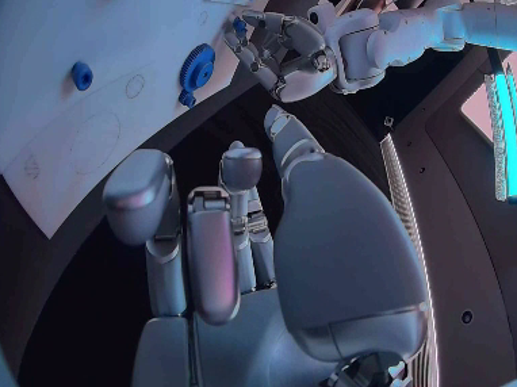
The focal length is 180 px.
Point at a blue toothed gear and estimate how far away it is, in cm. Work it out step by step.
Position in the image: (196, 69)
Edges: (181, 102), (209, 45)
Apparent size = √((209 - 181)² + (102 - 45)²) = 64 px
Actual size ≈ 7.8 cm
Distance = focal length × actual size / apparent size = 180 × 7.8 / 64 = 21.9 cm
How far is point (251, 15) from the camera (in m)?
0.215
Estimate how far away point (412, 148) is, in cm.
237.8
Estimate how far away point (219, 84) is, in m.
0.345
